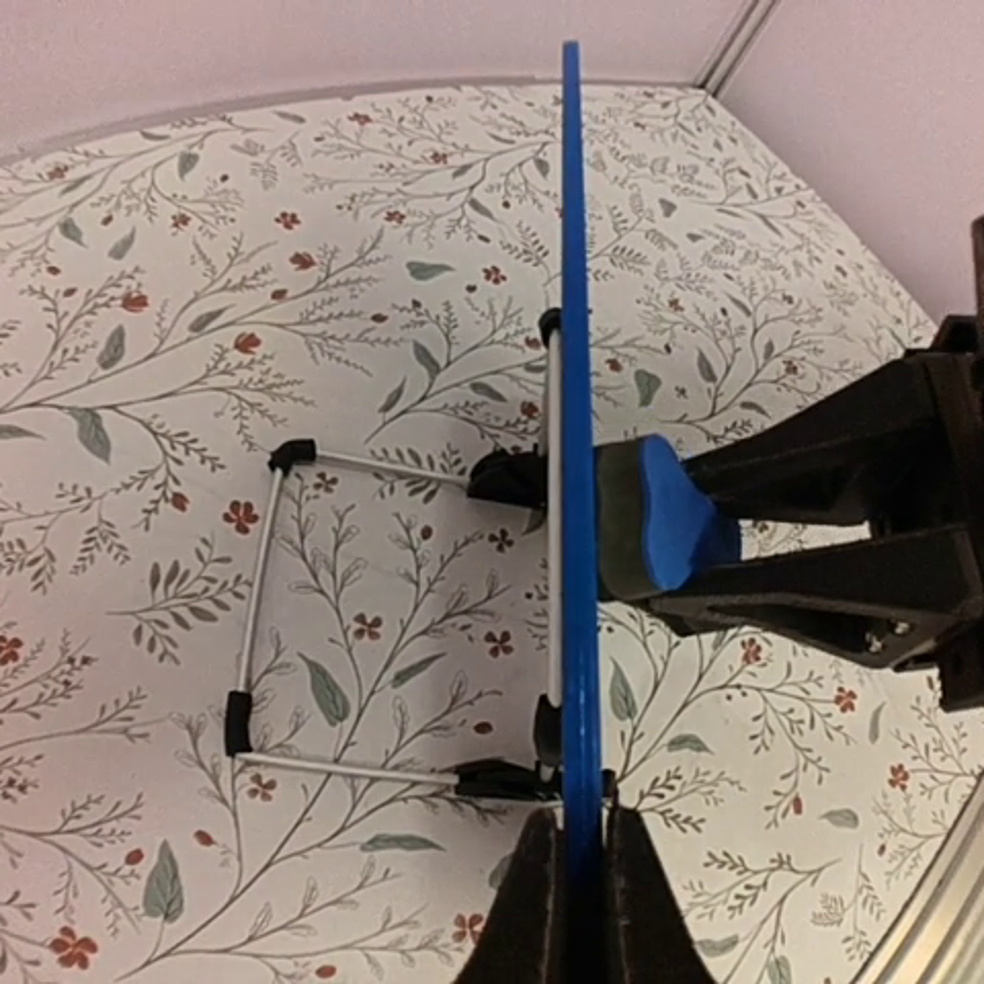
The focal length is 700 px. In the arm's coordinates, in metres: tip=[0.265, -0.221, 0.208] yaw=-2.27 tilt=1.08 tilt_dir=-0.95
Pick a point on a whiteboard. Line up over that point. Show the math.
Whiteboard: pixel (577, 370)
Spot straight below the gripper: (379, 858)
Gap right in the image: about -0.004 m
Gap up in the image: about 0.083 m
Image right, in the arm's axes = (cos(yaw), sin(yaw)) = (cos(-2.27), sin(-2.27)) = (-0.644, -0.765)
Image up, in the arm's axes = (-sin(yaw), cos(yaw)) = (0.765, -0.644)
Move = gap right * image right + gap up * image up = -0.004 * (-0.644, -0.765) + 0.083 * (0.765, -0.644) = (0.066, -0.050) m
Target = tip + move = (0.265, -0.221) + (0.066, -0.050) = (0.331, -0.271) m
Length of the move = sqrt(0.066^2 + (-0.050)^2) = 0.083 m
Already lined up (within 0.02 m)? 0.083 >= 0.02, so no
